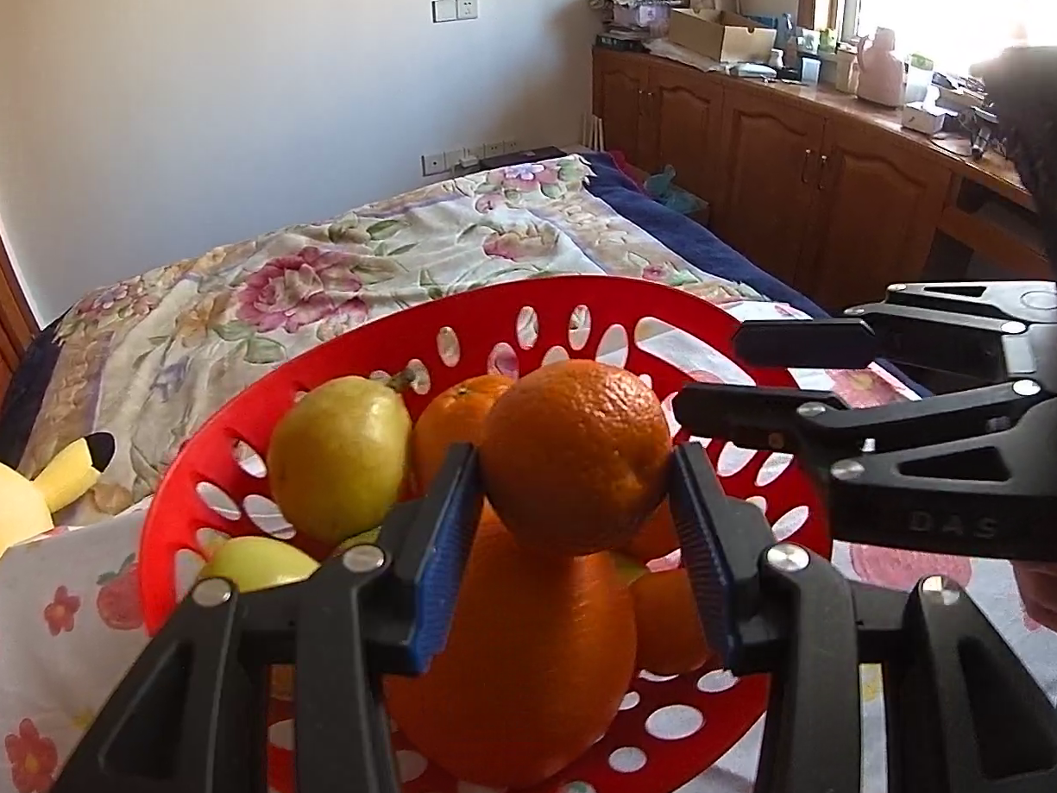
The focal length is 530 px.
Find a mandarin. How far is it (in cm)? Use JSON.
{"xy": [577, 439], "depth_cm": 10.2}
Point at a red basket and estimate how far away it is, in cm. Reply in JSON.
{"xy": [673, 727], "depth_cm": 12.2}
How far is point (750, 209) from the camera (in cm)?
160.0
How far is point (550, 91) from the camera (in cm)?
204.4
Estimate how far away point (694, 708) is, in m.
0.128
